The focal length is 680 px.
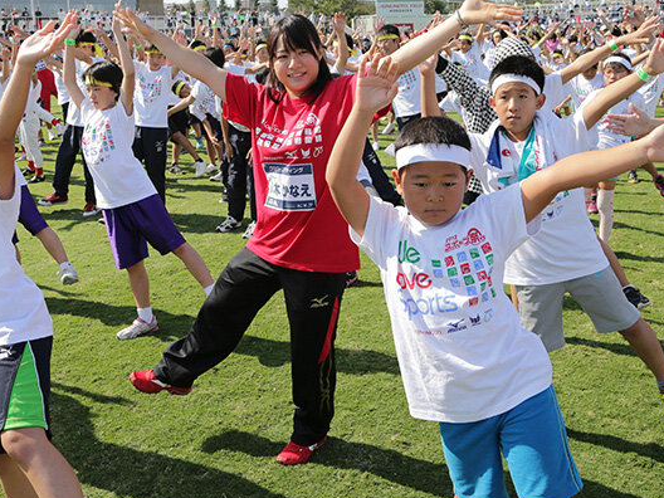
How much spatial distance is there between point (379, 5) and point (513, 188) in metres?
44.4

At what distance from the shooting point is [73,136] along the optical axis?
963 centimetres

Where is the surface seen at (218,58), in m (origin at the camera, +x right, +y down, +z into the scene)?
(-1.55, -2.59, 9.07)

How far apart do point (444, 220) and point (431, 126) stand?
1.13 feet

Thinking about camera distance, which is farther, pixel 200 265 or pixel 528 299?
pixel 200 265

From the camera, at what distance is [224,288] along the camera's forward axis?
11.9ft

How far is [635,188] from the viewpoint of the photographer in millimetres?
10406

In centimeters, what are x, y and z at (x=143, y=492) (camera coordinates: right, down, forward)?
(-98, 126, 345)

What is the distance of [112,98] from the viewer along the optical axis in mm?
5670

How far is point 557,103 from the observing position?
16.3 ft

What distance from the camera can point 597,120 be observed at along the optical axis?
3554 mm

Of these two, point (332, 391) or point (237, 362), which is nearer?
point (332, 391)

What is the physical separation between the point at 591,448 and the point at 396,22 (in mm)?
39730

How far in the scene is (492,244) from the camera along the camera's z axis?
246 centimetres

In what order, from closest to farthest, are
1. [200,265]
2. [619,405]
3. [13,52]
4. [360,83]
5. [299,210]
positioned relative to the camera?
[360,83] < [299,210] < [619,405] < [200,265] < [13,52]

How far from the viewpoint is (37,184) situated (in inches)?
452

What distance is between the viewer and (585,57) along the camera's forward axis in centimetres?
455

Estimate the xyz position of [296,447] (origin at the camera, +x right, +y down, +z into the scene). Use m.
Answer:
(-0.20, 1.09, 3.72)

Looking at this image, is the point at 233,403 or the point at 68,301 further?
the point at 68,301

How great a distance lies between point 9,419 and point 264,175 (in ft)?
5.49

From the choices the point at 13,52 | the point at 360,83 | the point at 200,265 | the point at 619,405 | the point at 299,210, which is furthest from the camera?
the point at 13,52

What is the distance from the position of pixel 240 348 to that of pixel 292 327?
1.66 metres

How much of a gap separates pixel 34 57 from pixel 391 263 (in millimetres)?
1540
